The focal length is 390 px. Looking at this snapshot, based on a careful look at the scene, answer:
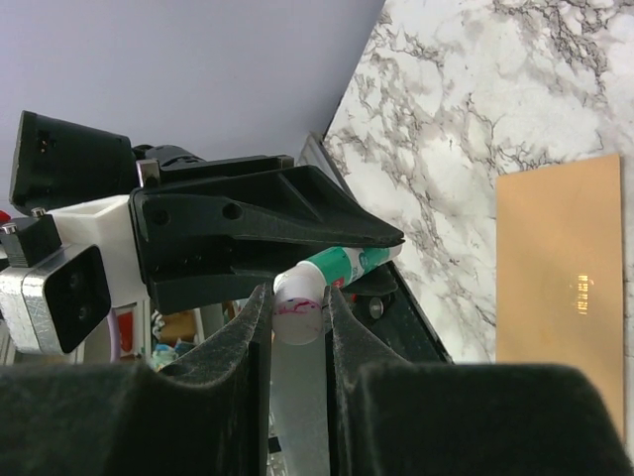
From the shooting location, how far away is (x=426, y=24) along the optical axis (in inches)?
19.42

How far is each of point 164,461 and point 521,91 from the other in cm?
42.8

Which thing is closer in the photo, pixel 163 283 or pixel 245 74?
pixel 163 283

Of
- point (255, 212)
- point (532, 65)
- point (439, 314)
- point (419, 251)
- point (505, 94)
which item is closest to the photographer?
point (255, 212)

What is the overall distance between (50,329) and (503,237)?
0.370m

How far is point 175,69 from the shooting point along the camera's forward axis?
1.954ft

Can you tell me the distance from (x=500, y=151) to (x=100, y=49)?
0.546 meters

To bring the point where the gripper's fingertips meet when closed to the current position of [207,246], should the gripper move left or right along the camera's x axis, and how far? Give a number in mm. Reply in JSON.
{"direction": "left", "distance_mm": 55}

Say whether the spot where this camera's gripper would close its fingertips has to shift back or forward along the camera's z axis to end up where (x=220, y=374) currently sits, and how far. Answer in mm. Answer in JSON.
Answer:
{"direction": "back", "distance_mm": 80}

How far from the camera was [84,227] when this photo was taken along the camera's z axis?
0.185 metres

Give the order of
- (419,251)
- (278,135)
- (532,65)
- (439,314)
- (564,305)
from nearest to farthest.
(564,305) → (532,65) → (439,314) → (419,251) → (278,135)

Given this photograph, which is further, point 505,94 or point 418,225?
point 418,225

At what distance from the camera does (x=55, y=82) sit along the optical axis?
55.1cm

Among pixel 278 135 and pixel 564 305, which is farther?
pixel 278 135

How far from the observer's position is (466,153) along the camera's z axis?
42.9cm

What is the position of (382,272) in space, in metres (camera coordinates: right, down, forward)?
(0.031, 0.016, 0.194)

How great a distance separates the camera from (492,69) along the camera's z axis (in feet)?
1.323

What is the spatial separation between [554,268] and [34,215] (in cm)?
37.1

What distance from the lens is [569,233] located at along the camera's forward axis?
0.326m

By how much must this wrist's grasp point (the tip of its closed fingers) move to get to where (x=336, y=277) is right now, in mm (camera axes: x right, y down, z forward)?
(13, -4, 22)

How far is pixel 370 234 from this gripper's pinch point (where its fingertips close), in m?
0.048

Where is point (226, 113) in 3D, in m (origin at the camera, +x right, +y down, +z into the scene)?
(-0.163, -0.221, 0.672)

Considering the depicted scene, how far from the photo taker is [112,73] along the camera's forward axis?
0.570 metres

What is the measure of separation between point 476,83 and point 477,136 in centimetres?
5.9

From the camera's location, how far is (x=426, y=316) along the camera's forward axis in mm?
470

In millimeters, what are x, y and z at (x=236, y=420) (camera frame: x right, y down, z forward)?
(-17, 35, 76)

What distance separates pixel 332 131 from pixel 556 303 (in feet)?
1.550
